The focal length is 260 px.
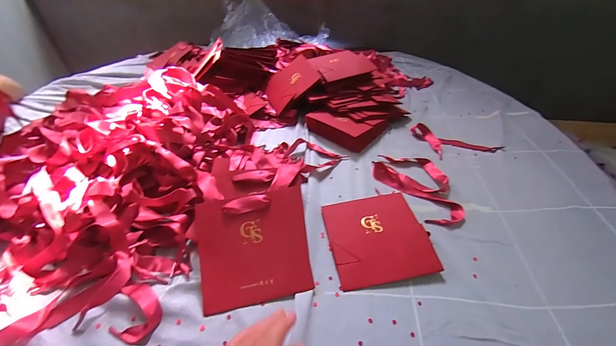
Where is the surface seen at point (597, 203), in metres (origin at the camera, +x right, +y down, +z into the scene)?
(0.509, 0.054, 0.464)

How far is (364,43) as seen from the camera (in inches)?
56.31

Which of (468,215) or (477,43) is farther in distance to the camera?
(477,43)

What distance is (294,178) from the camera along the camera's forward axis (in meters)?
0.400

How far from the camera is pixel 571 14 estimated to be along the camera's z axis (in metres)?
1.154

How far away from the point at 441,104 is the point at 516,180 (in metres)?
0.302

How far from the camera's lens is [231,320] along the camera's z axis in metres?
0.314

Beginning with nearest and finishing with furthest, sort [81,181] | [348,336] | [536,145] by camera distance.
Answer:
[348,336] < [81,181] < [536,145]

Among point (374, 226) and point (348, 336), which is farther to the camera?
point (374, 226)

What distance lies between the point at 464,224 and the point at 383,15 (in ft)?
4.335

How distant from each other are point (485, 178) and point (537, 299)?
9.16 inches

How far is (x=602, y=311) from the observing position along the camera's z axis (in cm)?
31.3

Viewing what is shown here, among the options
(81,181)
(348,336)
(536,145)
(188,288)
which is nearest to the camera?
(348,336)

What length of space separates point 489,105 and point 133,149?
2.778 feet

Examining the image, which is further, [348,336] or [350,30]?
[350,30]

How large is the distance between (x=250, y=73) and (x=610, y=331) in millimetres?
815

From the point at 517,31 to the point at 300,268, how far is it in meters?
1.635

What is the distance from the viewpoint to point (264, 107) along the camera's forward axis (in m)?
0.666

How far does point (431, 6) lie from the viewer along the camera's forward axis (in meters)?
1.364

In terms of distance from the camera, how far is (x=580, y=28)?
3.766ft

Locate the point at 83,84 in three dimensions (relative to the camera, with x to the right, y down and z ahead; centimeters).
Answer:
(-70.6, -27.9, 82.9)

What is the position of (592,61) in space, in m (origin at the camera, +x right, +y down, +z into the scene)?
(1.252, -0.489, 1.161)

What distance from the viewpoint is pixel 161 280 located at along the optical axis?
13.83 inches
